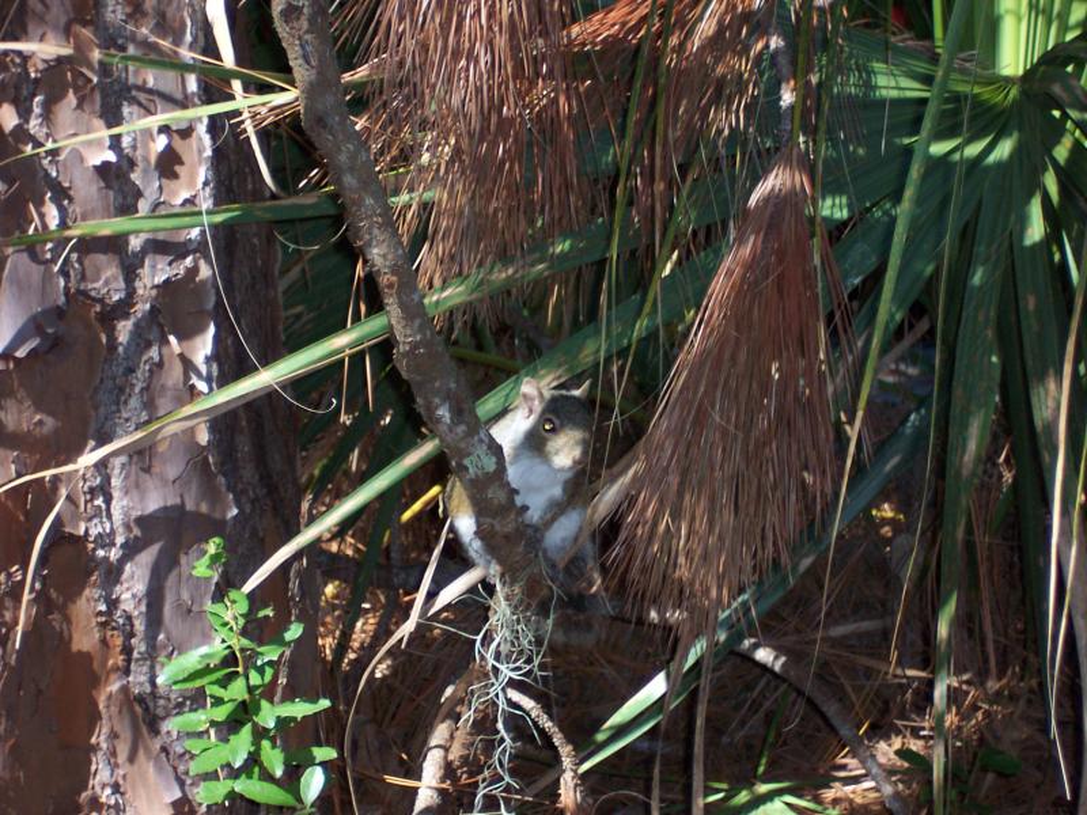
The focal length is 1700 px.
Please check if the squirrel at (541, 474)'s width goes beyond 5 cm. Yep.
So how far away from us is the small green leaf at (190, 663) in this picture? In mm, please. I'd say 803 mm.
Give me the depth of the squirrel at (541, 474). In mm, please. That's 1149 mm.
